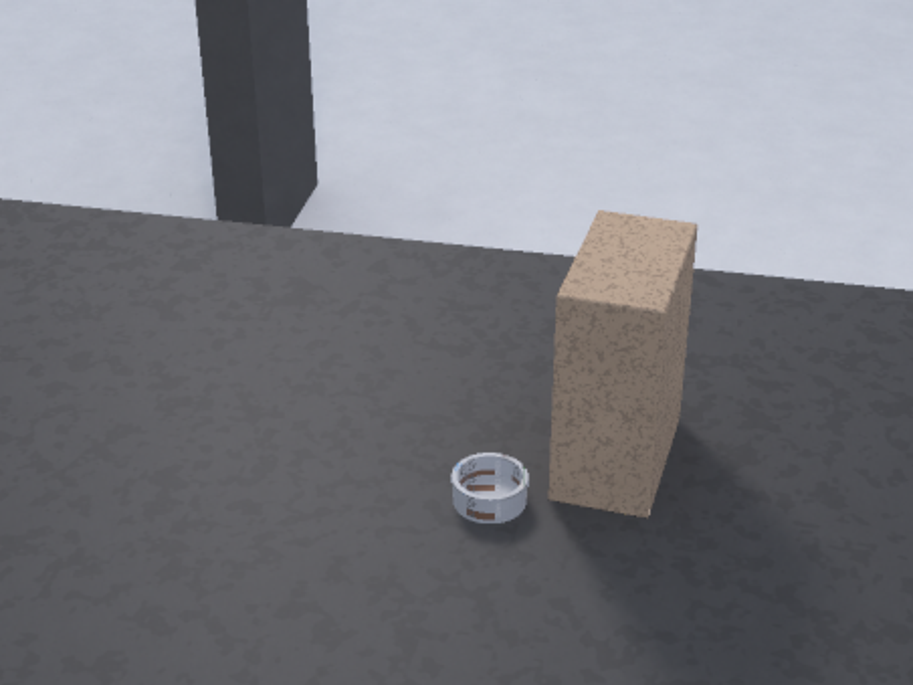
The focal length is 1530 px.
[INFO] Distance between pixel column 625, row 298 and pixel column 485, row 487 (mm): 126 millimetres
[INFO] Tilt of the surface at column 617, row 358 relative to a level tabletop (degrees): 90°
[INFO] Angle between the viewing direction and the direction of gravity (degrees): 57°
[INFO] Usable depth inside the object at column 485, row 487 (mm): 11 millimetres
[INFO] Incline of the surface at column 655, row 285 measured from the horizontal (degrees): 0°
